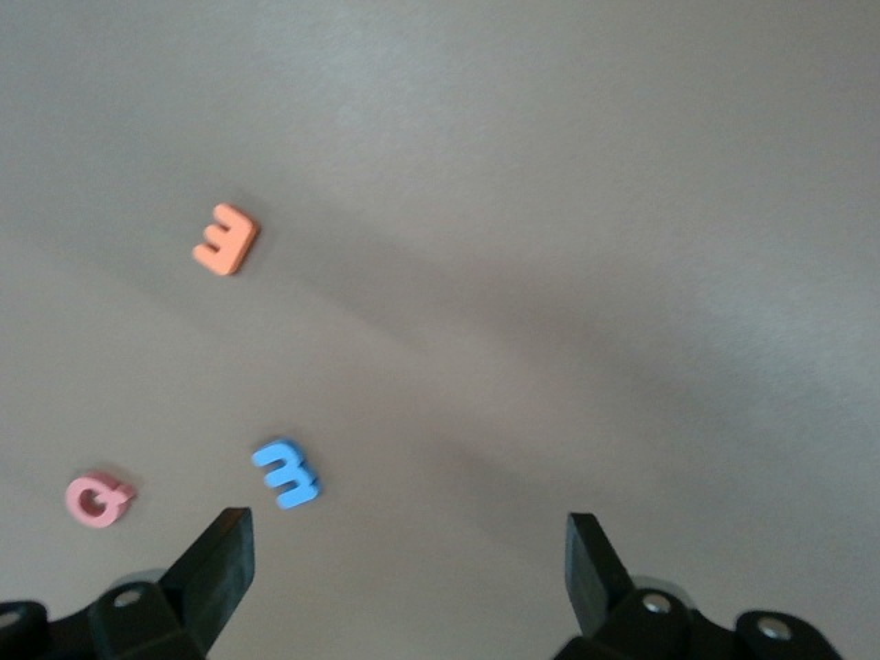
The width of the orange letter @ (224,238) is 1 inch.
The estimated depth of the orange letter @ (224,238) from the camera is 10 inches.
The pink letter @ (96,499) is at a depth of 12 inches.
As the crow flies, the pink letter @ (96,499) to the blue letter @ (286,473) is 5 inches.
The blue letter @ (286,473) is at a depth of 11 inches.
